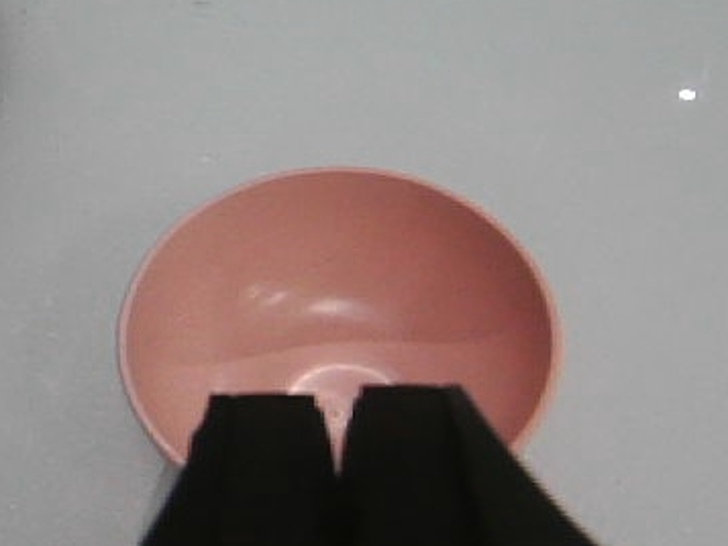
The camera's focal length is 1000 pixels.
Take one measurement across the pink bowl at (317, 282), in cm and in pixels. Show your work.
Physical size ~ 15.0 cm
Opposite edges: (121, 320), (551, 302)
Apparent size = sqrt((551 - 121)**2 + (320 - 302)**2) = 430 px
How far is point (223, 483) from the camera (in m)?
0.10
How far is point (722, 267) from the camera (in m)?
0.41
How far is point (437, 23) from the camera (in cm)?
52.9
